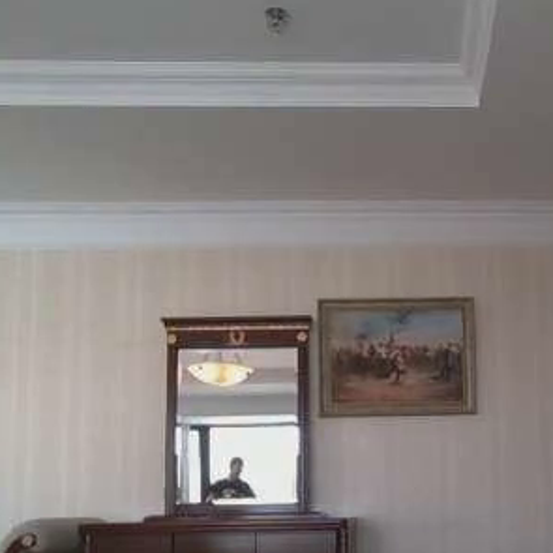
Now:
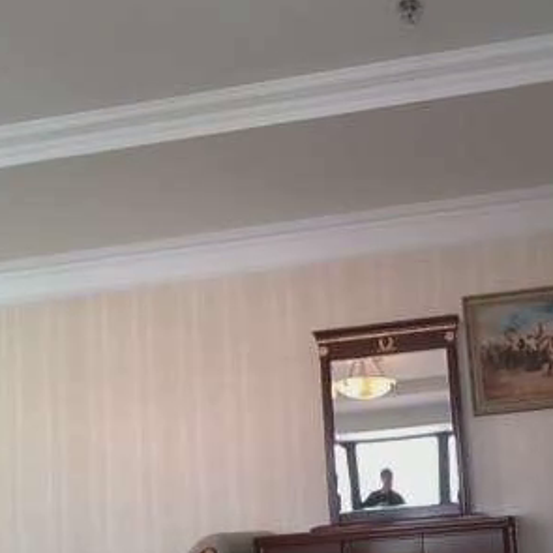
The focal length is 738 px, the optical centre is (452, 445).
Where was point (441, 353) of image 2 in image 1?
[292, 352]
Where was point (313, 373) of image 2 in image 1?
[159, 361]
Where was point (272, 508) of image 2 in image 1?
[104, 495]
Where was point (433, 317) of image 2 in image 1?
[287, 316]
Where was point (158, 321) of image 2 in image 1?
out of view
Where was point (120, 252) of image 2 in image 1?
out of view
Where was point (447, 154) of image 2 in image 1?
[310, 159]
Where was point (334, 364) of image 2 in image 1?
[183, 353]
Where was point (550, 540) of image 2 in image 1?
[384, 543]
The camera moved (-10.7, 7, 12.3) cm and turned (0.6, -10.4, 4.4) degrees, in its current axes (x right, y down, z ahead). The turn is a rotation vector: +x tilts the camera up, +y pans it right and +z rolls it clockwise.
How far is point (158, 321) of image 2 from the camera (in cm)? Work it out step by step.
Match in image 1: out of view, so can't triangulate
Estimated depth ~ 394.4 cm
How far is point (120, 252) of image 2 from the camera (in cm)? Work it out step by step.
Match in image 1: out of view, so can't triangulate
Estimated depth ~ 395.7 cm
